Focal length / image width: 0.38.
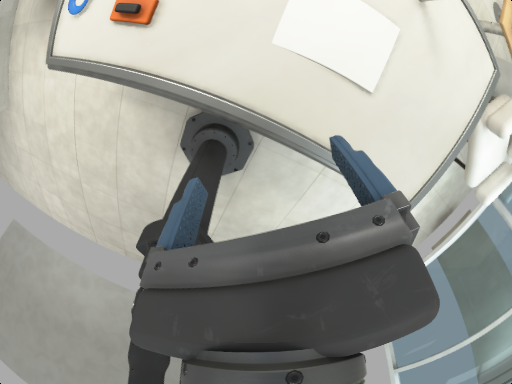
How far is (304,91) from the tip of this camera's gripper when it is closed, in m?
0.208

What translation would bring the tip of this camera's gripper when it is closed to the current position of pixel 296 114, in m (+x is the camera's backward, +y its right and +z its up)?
(-0.155, 0.063, 0.113)

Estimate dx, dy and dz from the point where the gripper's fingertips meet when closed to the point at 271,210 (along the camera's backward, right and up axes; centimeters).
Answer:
(-141.8, 12.1, -17.2)

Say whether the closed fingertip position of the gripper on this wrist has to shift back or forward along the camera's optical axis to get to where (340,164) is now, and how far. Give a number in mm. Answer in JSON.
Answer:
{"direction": "back", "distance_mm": 28}

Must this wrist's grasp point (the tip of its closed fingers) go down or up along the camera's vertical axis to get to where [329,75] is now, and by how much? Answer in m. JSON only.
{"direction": "up", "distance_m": 0.172}

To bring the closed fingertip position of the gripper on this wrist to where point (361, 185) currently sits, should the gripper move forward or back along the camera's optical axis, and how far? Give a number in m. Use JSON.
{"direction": "back", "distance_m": 0.062}

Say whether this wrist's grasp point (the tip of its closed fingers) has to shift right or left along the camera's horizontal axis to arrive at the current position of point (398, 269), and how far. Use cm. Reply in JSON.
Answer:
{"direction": "right", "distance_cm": 3.4}

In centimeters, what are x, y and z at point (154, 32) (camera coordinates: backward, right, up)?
(-20.6, -16.6, 26.1)

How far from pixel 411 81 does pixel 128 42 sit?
0.526 metres

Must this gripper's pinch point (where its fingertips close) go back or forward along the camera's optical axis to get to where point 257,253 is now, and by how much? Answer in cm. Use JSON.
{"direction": "back", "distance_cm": 8.8}

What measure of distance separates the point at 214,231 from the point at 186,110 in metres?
1.111

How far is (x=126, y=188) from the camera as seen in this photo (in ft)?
4.676

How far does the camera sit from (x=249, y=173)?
1.346 m

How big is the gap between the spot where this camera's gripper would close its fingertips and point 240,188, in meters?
1.282

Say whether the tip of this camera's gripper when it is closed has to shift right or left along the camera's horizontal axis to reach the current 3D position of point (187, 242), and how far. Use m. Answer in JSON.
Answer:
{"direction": "left", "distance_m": 0.052}

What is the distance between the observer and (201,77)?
26.6 centimetres

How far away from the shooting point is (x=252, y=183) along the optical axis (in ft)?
4.594

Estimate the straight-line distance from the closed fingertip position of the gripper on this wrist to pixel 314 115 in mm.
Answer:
214

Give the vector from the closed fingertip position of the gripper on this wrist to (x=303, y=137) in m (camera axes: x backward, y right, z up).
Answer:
(-0.174, 0.078, 0.077)

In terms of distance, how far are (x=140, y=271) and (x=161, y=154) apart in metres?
1.021
